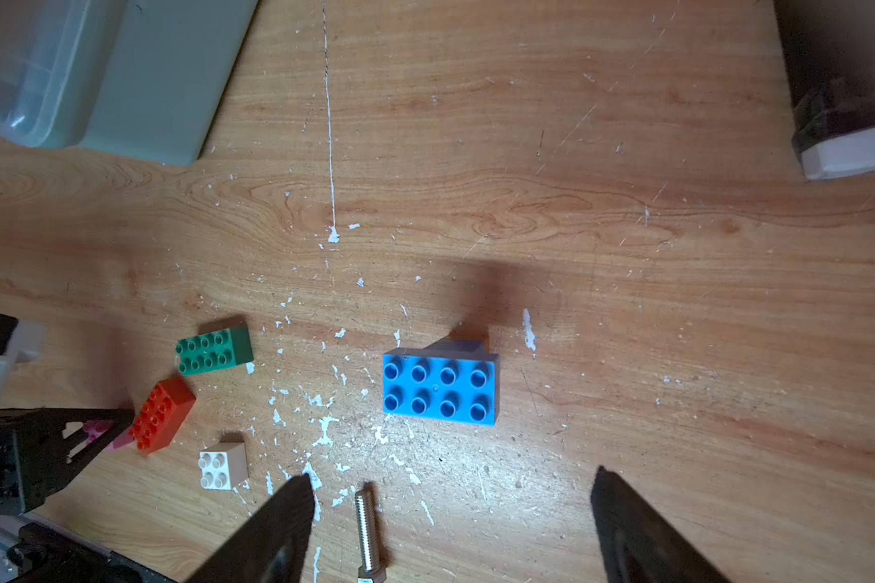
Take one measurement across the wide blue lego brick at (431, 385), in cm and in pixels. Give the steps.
True size ≈ 6.4 cm
Edge pixels: (383, 385), (499, 385)
Size in the image = 499 - 383 = 116 px
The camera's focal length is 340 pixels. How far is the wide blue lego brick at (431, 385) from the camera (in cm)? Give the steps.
Depth = focal length * true size / size in the image = 340 * 6.4 / 116 = 18.8 cm
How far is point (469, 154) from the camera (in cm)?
25.3
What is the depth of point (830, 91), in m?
0.180
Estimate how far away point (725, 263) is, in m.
0.210
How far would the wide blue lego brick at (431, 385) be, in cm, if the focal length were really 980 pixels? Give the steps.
Depth = focal length * true size / size in the image = 980 * 6.4 / 116 = 54.1 cm
